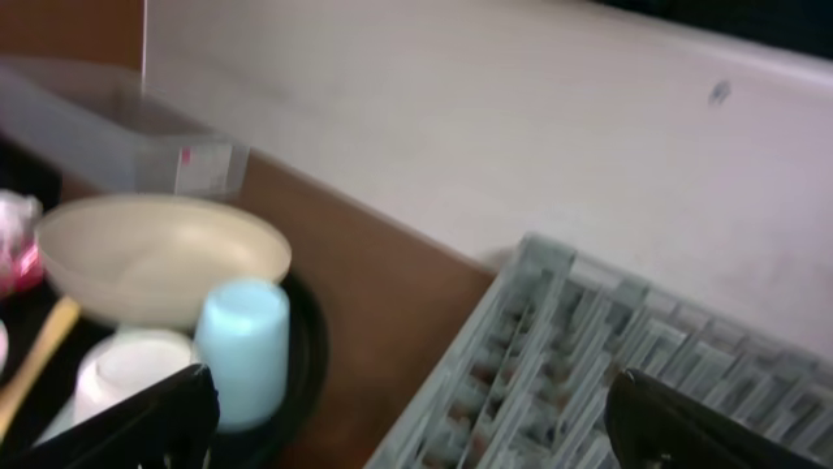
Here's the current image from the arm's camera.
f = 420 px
Question: Coming at the white cup at 134,358 from the side opposite the gripper: is that from the left or right in the image?
Answer: Left

Question: If the camera swivels sideways, in which direction, left or right, is the white cup at 134,358 lost before it is ever centred?
Answer: Right

